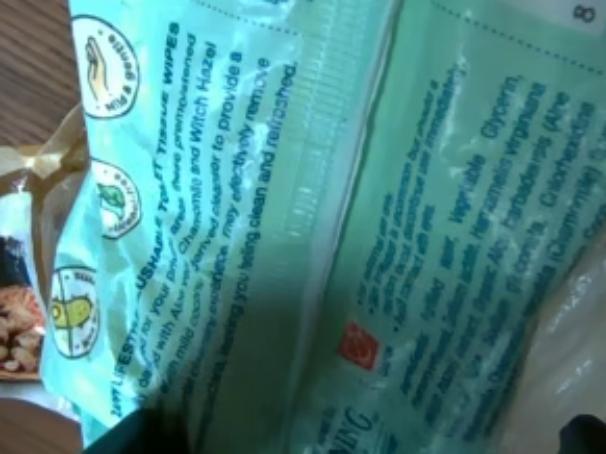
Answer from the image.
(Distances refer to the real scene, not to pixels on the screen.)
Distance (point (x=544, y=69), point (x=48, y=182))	10.8 cm
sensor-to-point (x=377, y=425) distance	8.1 cm
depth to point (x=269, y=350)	8.2 cm
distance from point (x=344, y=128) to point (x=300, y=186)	0.8 cm
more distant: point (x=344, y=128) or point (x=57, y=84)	point (x=57, y=84)
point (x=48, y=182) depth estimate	13.9 cm
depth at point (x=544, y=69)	5.8 cm
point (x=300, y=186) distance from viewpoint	7.2 cm
